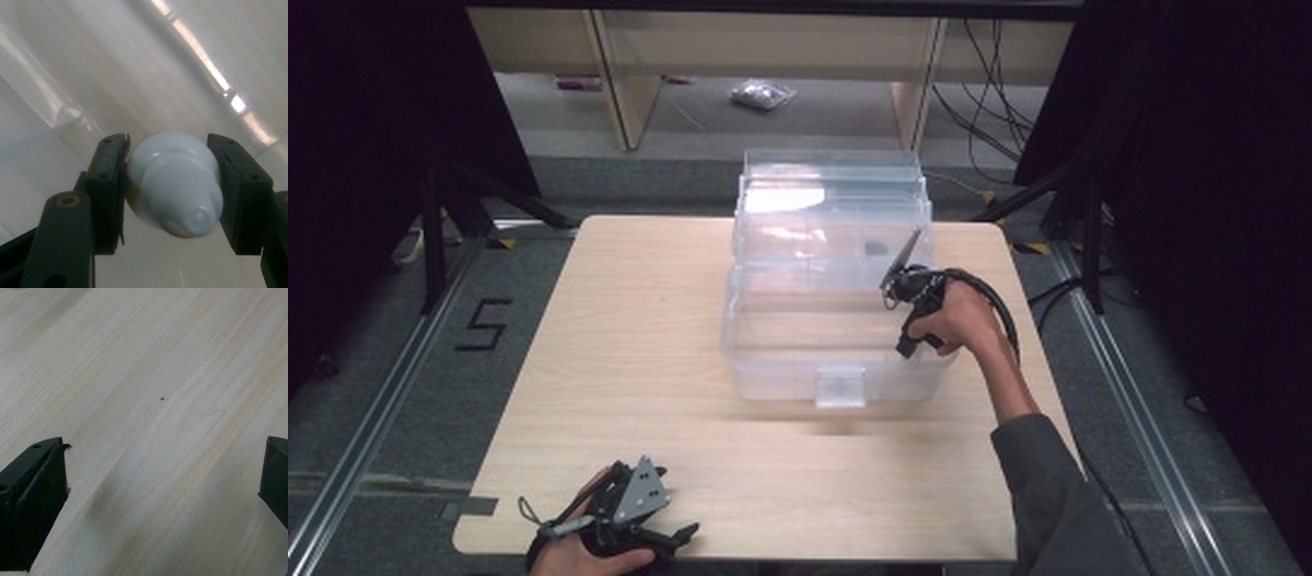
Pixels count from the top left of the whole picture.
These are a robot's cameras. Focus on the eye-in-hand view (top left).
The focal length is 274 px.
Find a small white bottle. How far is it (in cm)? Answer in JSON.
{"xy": [176, 188], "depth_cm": 7.2}
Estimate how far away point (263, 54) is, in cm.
16.4
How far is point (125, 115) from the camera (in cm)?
17.1
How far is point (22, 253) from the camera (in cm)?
6.4
